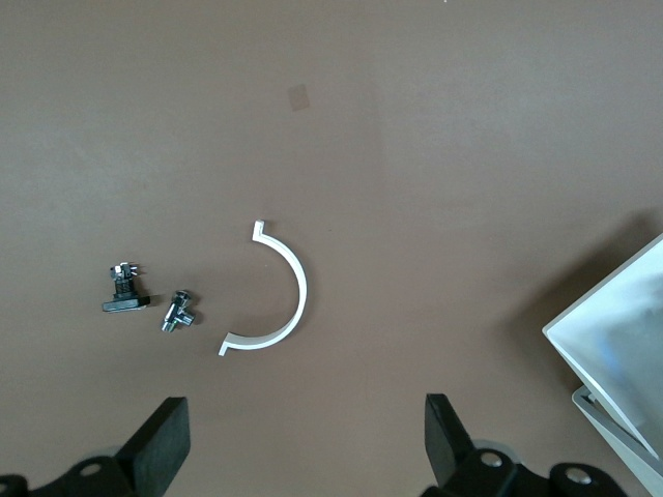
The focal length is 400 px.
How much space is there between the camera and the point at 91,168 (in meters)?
0.52

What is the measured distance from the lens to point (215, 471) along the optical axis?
60.4 cm

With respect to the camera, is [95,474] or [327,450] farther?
[327,450]

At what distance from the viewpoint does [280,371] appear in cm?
57.4

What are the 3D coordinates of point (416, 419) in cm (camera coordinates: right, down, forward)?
(12.1, 24.5, 58.7)

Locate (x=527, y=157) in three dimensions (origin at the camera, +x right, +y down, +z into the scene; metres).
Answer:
(0.251, -0.124, 0.518)

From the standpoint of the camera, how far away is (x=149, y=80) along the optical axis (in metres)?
0.50

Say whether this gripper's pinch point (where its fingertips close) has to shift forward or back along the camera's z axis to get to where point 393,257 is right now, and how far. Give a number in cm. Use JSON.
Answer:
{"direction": "forward", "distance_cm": 37.9}

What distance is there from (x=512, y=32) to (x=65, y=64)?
0.56 m

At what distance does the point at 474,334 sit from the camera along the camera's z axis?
563mm

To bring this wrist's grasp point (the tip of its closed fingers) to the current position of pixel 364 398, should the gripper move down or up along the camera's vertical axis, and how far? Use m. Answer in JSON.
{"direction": "down", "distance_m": 0.148}

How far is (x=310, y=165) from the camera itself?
0.52 metres

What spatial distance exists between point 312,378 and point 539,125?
17.98 inches

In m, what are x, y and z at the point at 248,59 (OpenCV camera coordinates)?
(-0.108, -0.241, 0.498)

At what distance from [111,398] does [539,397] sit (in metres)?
0.62

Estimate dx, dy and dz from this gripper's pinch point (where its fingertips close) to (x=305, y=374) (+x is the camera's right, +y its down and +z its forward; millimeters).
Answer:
(-32, 112, 410)

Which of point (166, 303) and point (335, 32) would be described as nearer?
point (335, 32)

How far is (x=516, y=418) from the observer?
1.921 feet

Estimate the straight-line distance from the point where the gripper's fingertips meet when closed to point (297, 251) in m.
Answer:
0.39

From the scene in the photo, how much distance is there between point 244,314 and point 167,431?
43.5 centimetres

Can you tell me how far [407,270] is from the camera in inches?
21.50

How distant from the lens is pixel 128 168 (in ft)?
1.72

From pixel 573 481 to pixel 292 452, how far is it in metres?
0.57

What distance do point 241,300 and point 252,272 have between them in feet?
0.14

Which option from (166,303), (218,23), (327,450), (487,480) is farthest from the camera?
(327,450)

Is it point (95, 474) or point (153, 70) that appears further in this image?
point (153, 70)

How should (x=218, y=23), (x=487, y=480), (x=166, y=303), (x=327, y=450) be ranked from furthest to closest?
(x=327, y=450) → (x=166, y=303) → (x=218, y=23) → (x=487, y=480)
